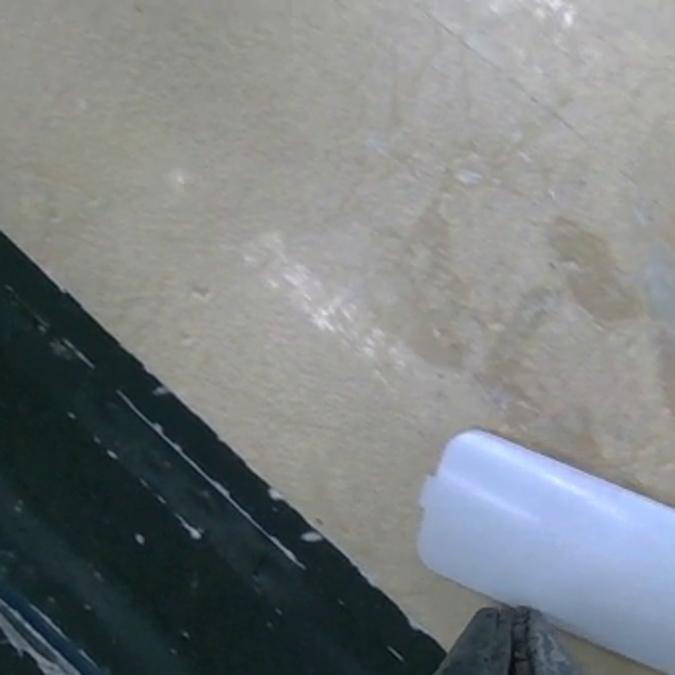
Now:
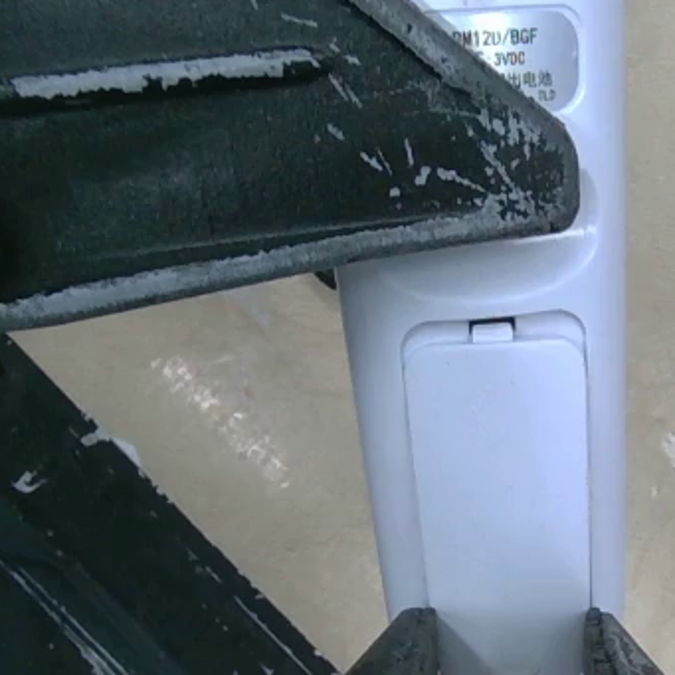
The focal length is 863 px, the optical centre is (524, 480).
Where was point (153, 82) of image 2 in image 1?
out of view
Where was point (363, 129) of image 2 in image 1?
moved
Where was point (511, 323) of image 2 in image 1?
out of view
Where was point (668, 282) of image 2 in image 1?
out of view
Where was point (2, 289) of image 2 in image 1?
moved
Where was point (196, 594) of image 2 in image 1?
[55, 393]
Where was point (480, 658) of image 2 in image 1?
moved
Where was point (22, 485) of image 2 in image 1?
out of view
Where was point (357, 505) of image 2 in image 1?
[318, 183]
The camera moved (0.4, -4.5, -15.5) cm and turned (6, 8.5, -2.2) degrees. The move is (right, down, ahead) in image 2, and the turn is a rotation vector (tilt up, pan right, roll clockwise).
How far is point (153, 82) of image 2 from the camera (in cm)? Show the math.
Same point in image 1: out of view, so can't triangulate
Depth ≈ 9.5 cm
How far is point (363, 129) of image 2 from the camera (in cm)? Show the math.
Same point in image 1: it moved, so can't triangulate
Depth ≈ 10.4 cm
